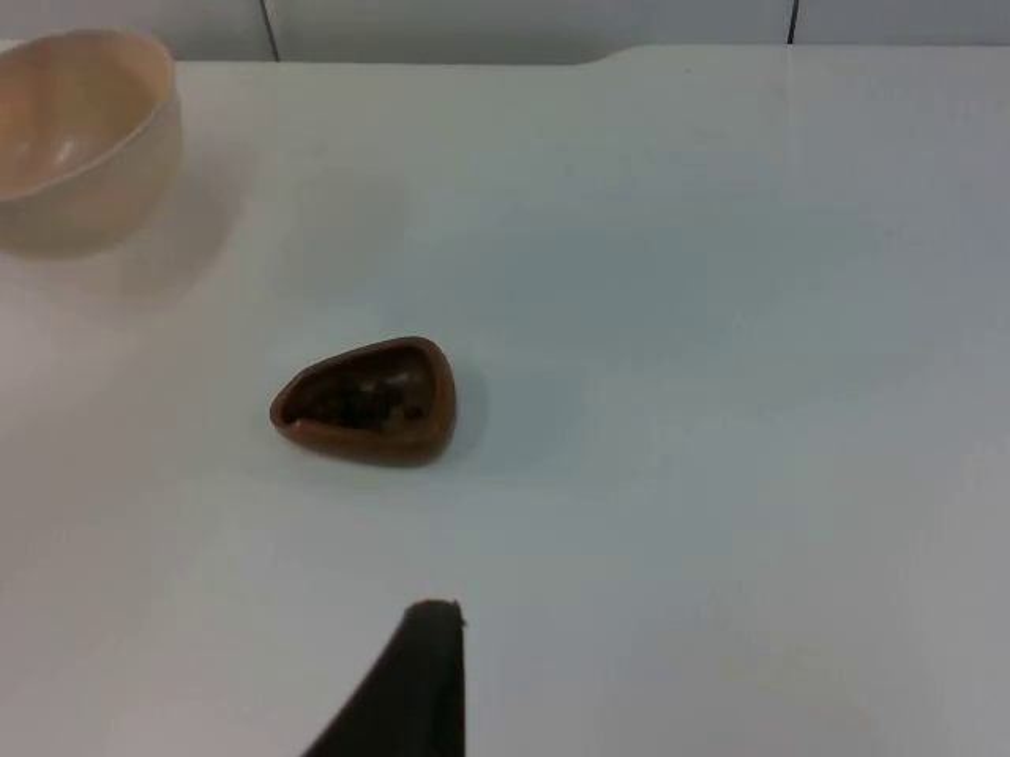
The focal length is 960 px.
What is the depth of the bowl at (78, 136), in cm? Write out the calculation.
True size ≈ 13.0 cm
Edge pixels: (91, 30), (91, 253)
Size in pixels = 253 − 30 = 223 px
Depth = focal length × true size / size in pixels = 960 × 13.0 / 223 = 56.0 cm
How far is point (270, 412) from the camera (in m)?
0.488
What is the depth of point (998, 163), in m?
0.606
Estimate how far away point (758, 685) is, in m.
0.398
